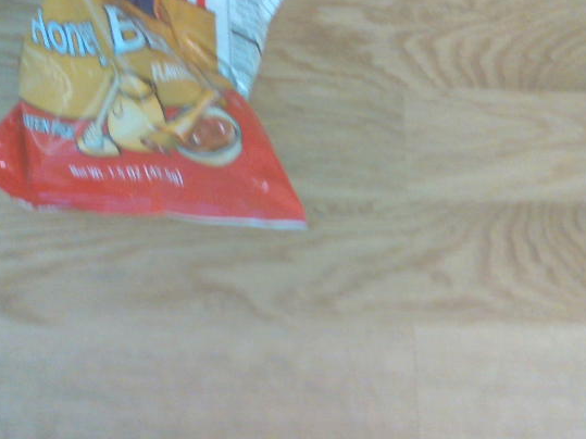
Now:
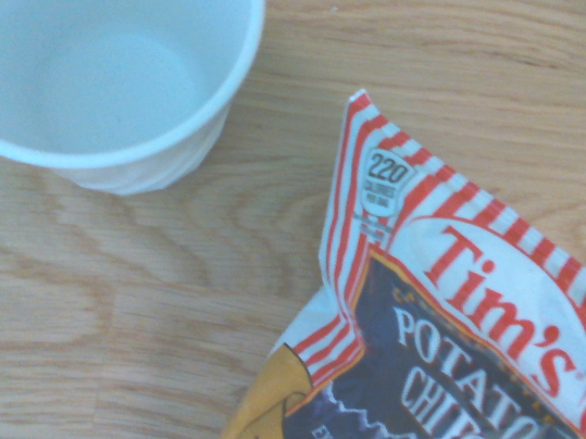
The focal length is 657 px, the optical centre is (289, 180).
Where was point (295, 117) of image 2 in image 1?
out of view
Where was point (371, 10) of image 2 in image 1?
out of view
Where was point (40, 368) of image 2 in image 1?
out of view
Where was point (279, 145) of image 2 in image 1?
out of view
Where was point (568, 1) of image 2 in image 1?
out of view
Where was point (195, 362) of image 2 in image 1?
[23, 12]
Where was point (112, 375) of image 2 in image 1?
out of view
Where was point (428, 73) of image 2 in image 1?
out of view
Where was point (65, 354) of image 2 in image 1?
out of view
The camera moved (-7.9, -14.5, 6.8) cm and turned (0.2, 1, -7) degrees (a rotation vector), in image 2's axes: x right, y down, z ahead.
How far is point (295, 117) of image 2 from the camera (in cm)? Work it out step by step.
Same point in image 1: out of view, so can't triangulate
Estimated depth ≈ 23.4 cm
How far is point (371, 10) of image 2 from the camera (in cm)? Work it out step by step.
Same point in image 1: out of view, so can't triangulate
Estimated depth ≈ 24.5 cm
